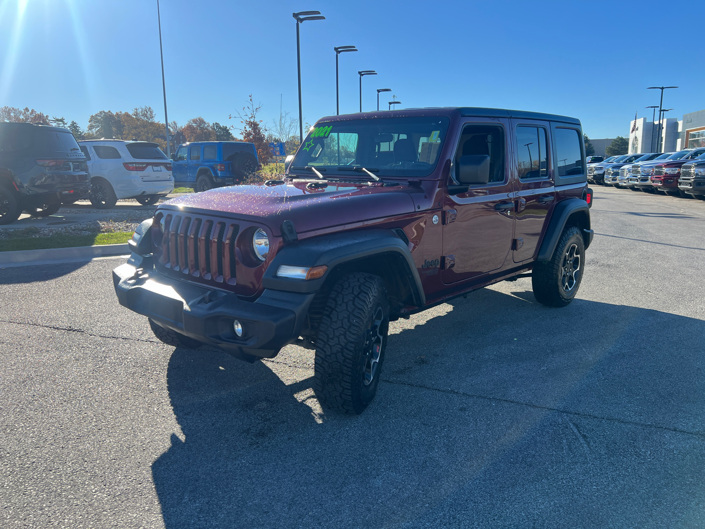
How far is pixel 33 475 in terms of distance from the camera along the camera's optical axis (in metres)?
2.66

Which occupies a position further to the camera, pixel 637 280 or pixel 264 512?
pixel 637 280

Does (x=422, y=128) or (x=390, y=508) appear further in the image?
(x=422, y=128)

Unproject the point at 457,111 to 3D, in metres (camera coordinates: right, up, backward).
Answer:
(0.81, 1.18, -4.07)

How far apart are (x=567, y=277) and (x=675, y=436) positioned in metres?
2.82

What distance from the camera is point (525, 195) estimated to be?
4.79m

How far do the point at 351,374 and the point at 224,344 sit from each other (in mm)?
743

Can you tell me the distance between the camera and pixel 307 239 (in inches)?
119

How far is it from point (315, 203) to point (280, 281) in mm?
593

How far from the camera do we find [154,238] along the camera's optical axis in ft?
12.2

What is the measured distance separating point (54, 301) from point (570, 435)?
5.22 meters

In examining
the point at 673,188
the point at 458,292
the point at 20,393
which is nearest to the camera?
the point at 20,393

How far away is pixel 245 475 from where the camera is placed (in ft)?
8.85

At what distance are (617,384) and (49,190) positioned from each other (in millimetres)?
11216

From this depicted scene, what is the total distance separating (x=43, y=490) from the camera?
8.34 ft

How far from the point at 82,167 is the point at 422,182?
10.2 m

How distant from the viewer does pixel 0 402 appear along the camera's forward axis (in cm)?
343

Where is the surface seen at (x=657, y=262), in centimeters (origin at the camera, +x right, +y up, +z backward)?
(468, 3, -809)

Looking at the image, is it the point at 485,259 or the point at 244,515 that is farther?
the point at 485,259

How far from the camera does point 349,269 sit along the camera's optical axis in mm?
3354

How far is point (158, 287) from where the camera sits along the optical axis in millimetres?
3258

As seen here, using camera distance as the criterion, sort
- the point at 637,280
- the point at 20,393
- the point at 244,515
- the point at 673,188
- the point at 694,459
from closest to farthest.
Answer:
the point at 244,515 < the point at 694,459 < the point at 20,393 < the point at 637,280 < the point at 673,188

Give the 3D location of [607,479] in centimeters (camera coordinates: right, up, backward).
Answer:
(129, -109, -267)
